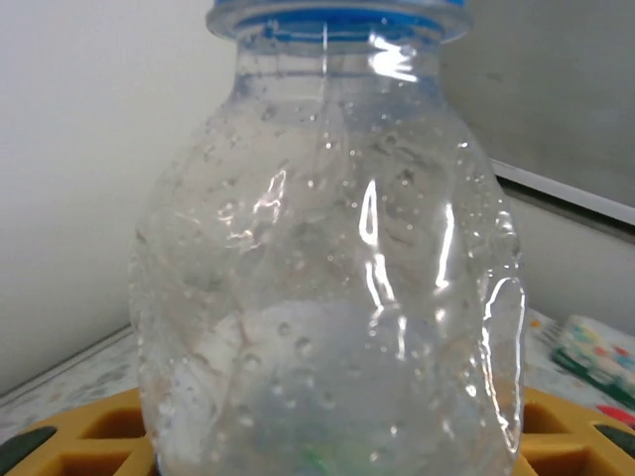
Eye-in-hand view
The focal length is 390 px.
Check whether the distance from the camera to the spot at pixel (515, 408) exceeds 100 mm.
[a] Yes [b] No
=> b
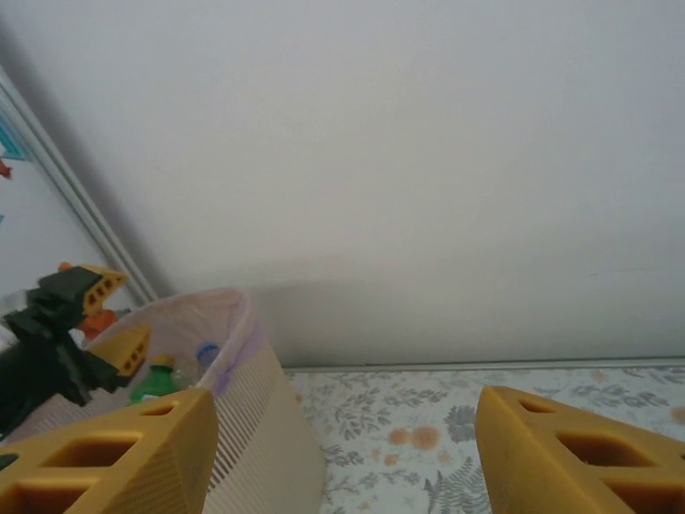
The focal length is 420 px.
Check whether the distance from the camera to the spot at pixel (14, 271) exceeds 900 mm.
[a] No [b] Yes
=> a
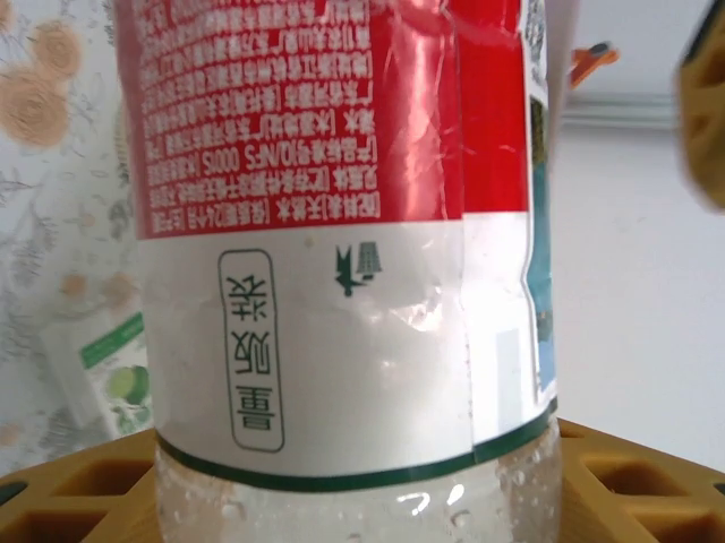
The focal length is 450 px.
Check whether the distance from the camera to the spot at pixel (693, 368) exceeds 1200 mm.
[a] No [b] Yes
=> a
